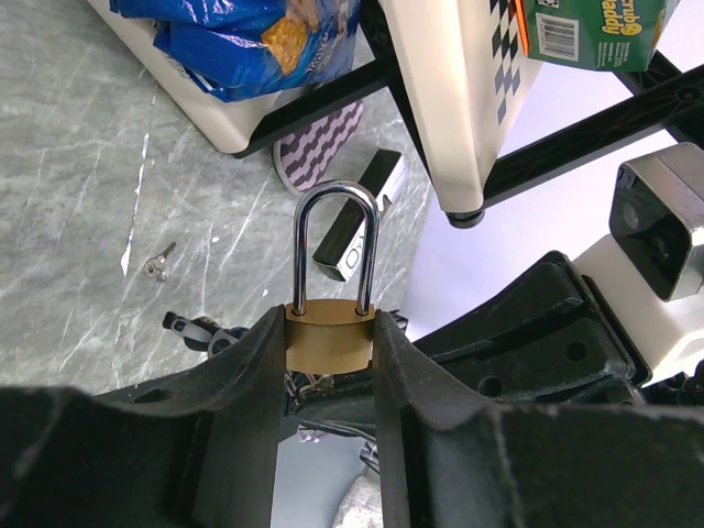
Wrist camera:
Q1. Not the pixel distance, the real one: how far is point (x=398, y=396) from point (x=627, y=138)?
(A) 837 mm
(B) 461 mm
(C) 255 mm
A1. C

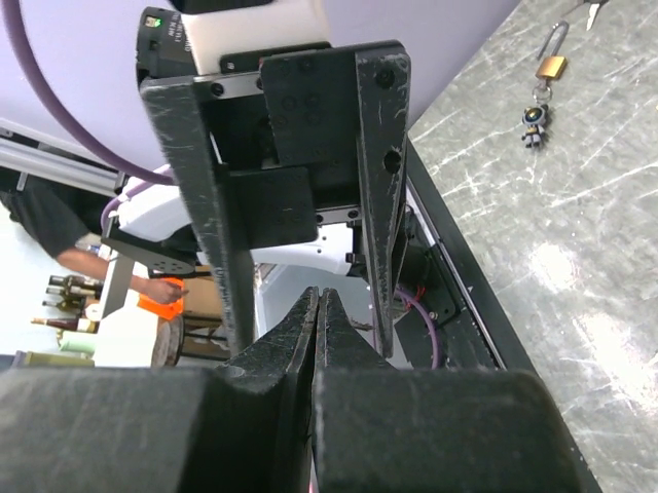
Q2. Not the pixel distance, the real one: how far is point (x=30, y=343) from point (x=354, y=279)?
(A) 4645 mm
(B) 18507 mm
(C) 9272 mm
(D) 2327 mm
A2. D

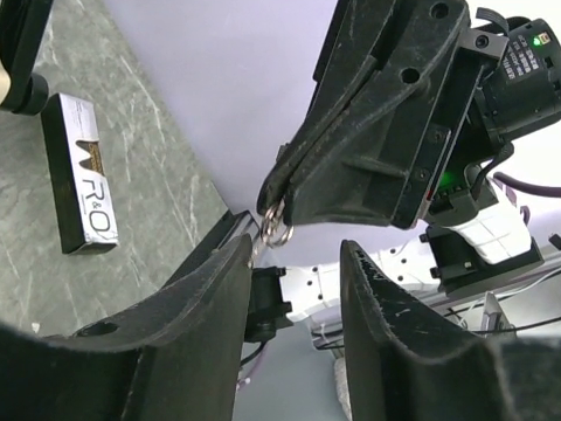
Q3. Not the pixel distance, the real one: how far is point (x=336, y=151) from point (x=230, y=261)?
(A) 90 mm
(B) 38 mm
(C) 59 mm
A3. C

